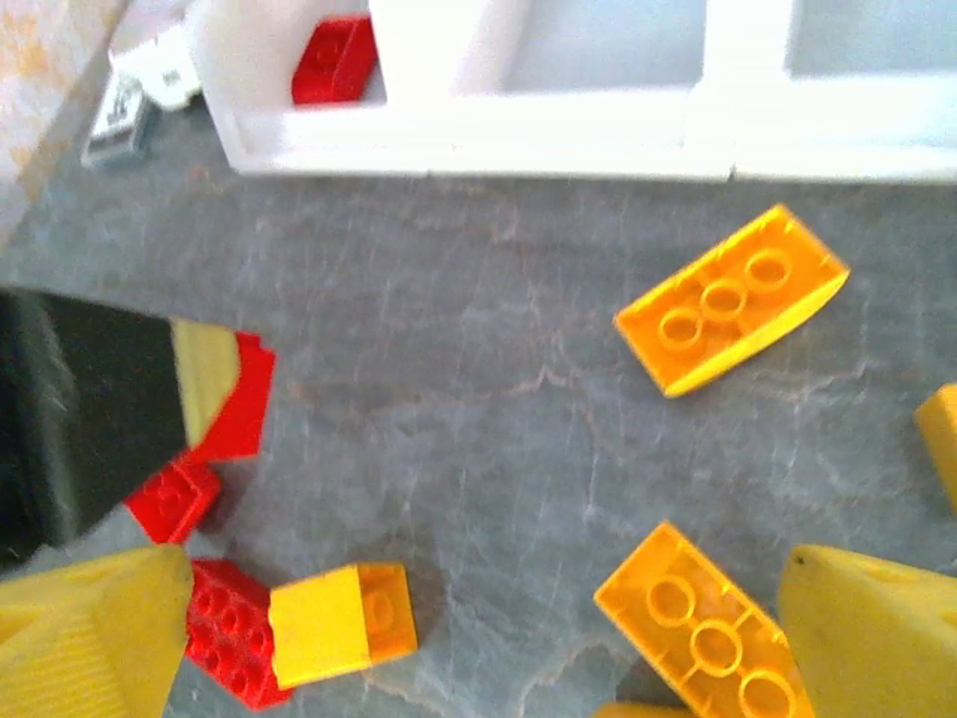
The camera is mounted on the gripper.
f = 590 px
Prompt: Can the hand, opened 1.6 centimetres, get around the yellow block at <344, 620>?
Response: no

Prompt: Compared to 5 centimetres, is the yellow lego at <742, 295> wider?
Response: no

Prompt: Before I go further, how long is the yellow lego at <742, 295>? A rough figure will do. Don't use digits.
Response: six centimetres

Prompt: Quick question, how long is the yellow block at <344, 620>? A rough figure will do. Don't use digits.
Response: five centimetres

